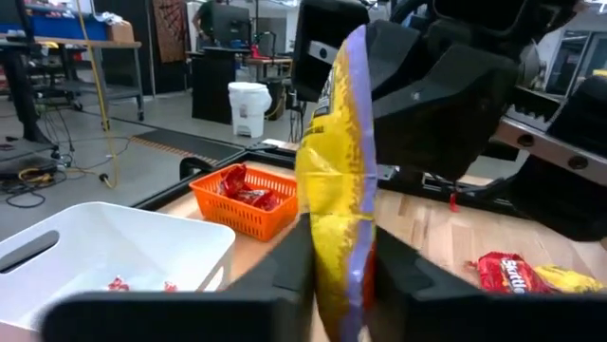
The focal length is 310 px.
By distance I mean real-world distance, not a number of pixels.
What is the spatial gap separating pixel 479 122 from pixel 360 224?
0.089 metres

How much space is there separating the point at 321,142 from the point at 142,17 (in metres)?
6.002

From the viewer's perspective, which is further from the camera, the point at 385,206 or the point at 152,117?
the point at 152,117

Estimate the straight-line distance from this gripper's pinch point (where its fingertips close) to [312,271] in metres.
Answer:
0.036

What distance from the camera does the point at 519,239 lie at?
0.481 meters

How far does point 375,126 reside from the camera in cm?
11.4

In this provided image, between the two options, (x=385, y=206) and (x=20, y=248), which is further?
(x=385, y=206)

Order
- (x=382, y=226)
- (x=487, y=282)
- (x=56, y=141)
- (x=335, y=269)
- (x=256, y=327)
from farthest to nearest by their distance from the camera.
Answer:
(x=56, y=141)
(x=382, y=226)
(x=487, y=282)
(x=335, y=269)
(x=256, y=327)

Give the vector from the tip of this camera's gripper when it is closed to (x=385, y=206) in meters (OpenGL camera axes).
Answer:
(0.134, -0.040, -0.450)

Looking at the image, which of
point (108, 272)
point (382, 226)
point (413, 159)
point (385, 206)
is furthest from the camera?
point (385, 206)

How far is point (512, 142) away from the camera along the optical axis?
0.135 meters

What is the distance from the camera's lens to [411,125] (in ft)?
0.410

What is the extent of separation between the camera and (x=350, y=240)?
0.073 meters

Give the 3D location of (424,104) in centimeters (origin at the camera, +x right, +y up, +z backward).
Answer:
(4.6, 2.7, -11.9)

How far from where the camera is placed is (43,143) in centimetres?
300.2

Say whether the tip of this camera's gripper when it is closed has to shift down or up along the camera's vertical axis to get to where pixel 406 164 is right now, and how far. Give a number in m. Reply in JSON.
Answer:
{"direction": "up", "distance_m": 0.023}

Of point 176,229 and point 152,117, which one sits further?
point 152,117

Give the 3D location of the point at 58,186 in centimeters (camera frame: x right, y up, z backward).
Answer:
(-196.2, -10.1, -240.7)

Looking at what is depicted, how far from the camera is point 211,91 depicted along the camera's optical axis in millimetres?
4252

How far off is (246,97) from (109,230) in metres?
3.454

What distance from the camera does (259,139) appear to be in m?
3.781

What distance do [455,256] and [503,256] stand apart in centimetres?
5.8

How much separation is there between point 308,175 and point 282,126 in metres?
4.151

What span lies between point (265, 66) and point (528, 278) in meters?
4.861

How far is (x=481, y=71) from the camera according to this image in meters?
0.121

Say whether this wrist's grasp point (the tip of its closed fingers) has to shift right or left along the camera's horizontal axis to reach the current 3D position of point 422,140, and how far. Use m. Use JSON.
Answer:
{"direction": "right", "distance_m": 0.042}

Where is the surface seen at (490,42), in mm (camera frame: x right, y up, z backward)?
(88, 63, -145)
